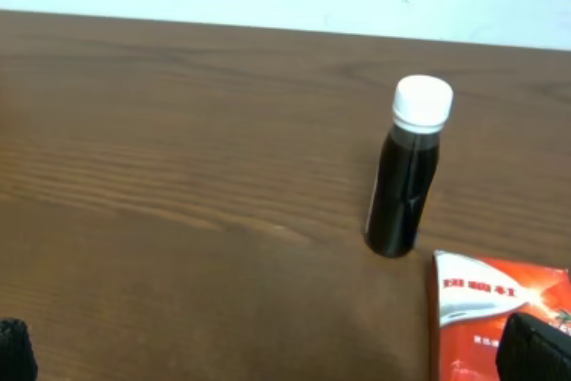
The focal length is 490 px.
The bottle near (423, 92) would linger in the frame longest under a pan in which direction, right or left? Right.
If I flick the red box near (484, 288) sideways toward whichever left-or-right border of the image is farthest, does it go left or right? Left.
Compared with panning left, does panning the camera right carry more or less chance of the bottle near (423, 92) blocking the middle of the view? More.
